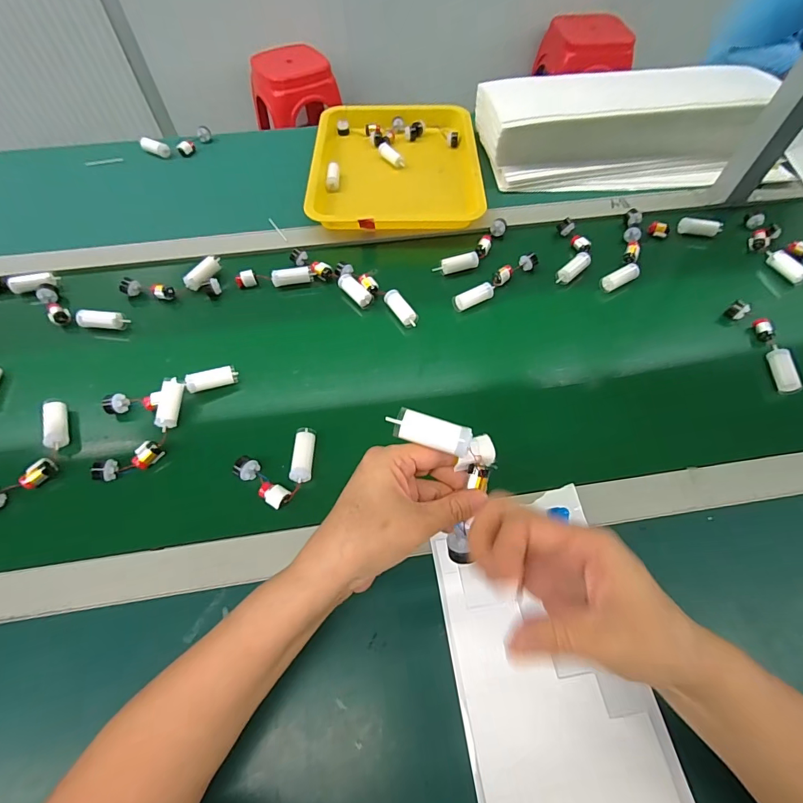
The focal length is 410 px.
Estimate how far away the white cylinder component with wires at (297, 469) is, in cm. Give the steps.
Edge pixels: (258, 492), (315, 434)
Real size: about 8.4 cm
Size in the image = sqrt((315 - 258)^2 + (492 - 434)^2) = 81 px
Distance = focal length * real size / size in the image = 410 * 8.4 / 81 = 42.5 cm
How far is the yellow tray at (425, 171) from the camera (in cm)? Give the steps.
Edge pixels: (307, 179), (483, 181)
Real size: about 29.0 cm
Size in the image = sqrt((483 - 307)^2 + (181 - 179)^2) = 176 px
Distance = focal length * real size / size in the image = 410 * 29.0 / 176 = 67.6 cm
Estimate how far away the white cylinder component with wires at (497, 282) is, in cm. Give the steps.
Edge pixels: (455, 309), (536, 258)
Real size: about 13.0 cm
Size in the image = sqrt((536 - 455)^2 + (309 - 258)^2) = 96 px
Distance = focal length * real size / size in the image = 410 * 13.0 / 96 = 55.5 cm
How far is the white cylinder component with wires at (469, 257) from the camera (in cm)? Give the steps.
Edge pixels: (433, 271), (503, 219)
Real size: about 12.5 cm
Size in the image = sqrt((503 - 433)^2 + (271 - 219)^2) = 87 px
Distance = focal length * real size / size in the image = 410 * 12.5 / 87 = 58.9 cm
